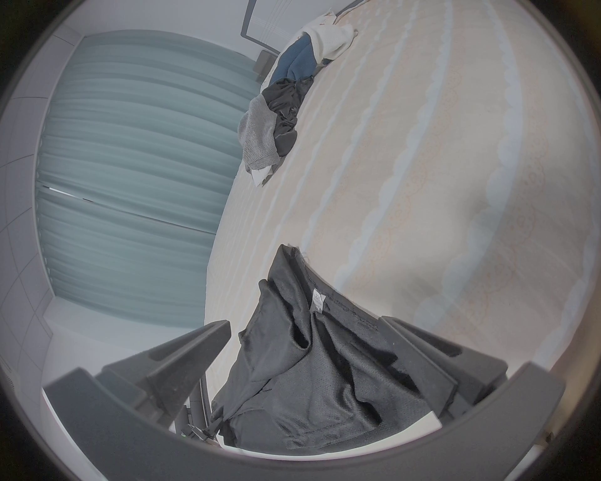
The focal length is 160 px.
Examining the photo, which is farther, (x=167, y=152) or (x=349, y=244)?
(x=167, y=152)

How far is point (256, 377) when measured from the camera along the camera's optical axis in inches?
6.80

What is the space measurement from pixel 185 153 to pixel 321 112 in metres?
1.441

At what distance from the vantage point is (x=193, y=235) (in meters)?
1.465

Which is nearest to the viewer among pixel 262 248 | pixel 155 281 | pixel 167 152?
pixel 262 248

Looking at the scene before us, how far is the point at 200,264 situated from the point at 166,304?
82.5 cm

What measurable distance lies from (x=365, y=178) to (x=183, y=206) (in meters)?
1.664

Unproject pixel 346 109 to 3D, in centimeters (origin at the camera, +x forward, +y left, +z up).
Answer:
(19.1, -6.7, 19.1)

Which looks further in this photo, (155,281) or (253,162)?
(155,281)

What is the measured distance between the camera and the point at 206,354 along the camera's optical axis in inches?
2.45

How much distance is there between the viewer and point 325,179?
199 millimetres

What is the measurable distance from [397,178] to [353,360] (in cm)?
14.4

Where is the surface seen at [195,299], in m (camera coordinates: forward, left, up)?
(1.788, 1.340, -0.754)

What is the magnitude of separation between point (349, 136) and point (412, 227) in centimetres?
14.3

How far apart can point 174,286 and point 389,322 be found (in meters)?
2.222

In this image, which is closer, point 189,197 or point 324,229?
point 324,229

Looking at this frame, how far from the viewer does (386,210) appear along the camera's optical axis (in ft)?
0.396

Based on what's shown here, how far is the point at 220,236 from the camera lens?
3.298 feet

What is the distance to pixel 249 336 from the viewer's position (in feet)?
0.755

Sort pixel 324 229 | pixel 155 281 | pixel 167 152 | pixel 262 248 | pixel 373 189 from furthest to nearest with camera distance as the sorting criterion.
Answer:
1. pixel 155 281
2. pixel 167 152
3. pixel 262 248
4. pixel 324 229
5. pixel 373 189

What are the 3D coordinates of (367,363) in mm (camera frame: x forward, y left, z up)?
(90, -46, -83)

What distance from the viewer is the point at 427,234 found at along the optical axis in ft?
0.297

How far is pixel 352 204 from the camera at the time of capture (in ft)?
0.502
